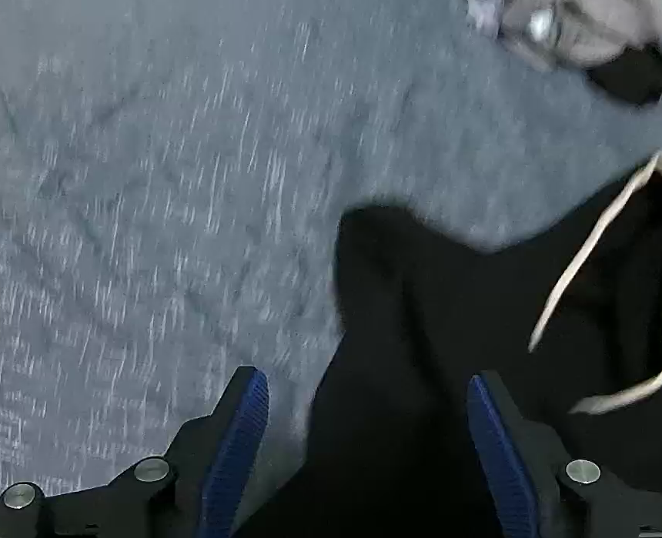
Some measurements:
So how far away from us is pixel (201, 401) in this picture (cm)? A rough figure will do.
19 centimetres.

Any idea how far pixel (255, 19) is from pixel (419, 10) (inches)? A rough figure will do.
7 inches.

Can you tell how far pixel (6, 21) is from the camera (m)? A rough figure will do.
0.29 metres.

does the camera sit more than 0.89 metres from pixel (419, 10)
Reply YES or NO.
NO.

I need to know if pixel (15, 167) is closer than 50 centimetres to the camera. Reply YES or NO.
YES.

